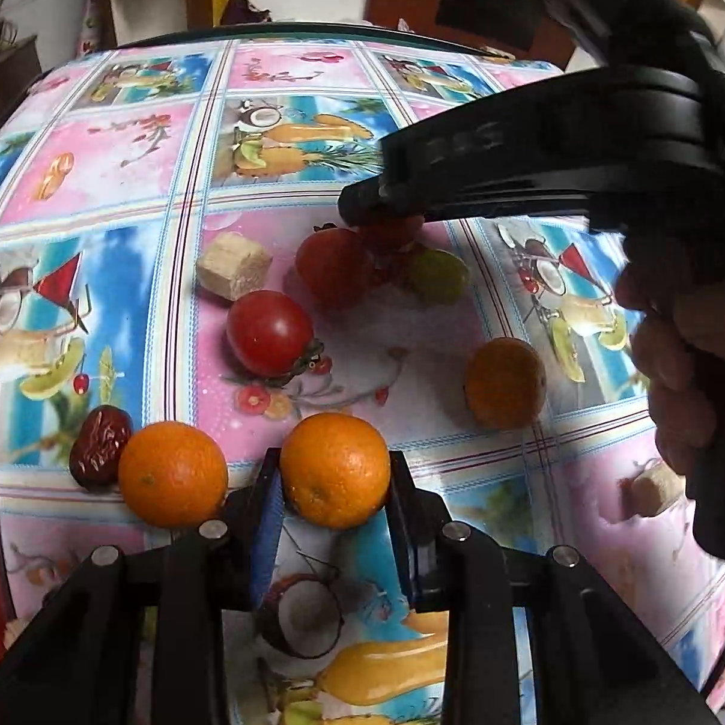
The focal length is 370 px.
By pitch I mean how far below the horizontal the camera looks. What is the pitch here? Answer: roughly 64°
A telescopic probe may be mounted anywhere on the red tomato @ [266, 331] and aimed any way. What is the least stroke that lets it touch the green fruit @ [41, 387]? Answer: roughly 68 mm
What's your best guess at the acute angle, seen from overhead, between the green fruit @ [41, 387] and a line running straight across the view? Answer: roughly 44°
